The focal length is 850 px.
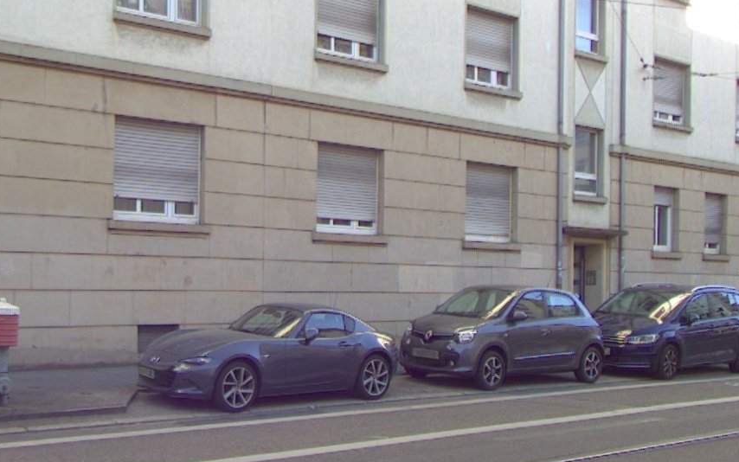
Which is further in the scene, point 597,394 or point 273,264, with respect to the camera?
point 273,264

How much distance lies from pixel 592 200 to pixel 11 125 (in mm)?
14714

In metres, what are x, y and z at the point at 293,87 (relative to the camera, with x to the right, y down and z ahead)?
(-1.41, -2.51, 15.67)

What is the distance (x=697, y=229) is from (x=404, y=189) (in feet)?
37.0

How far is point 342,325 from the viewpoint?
11581 mm

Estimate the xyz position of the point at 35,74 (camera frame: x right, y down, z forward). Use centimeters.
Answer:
(-503, -230, 1236)

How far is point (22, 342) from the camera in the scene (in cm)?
1204

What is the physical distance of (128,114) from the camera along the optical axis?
13644 millimetres

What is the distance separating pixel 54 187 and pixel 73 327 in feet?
6.91

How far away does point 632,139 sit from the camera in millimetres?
23506

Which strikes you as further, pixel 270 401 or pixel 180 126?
pixel 180 126

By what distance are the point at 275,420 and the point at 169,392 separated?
217 centimetres

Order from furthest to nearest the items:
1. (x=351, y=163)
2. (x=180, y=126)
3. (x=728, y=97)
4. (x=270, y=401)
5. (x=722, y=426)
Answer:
1. (x=728, y=97)
2. (x=351, y=163)
3. (x=180, y=126)
4. (x=270, y=401)
5. (x=722, y=426)

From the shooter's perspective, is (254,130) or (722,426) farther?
(254,130)

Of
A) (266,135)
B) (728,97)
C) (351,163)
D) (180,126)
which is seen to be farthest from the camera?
(728,97)

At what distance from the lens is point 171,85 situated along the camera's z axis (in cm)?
1403

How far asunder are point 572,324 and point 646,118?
10683 millimetres

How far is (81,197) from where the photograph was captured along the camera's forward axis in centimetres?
1283

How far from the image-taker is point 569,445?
26.7 feet

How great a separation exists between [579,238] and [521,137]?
3.58m

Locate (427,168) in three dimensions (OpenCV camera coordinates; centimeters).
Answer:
(112, -124, 1827)

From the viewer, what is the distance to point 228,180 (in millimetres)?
14759

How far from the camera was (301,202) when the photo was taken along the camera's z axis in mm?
15877
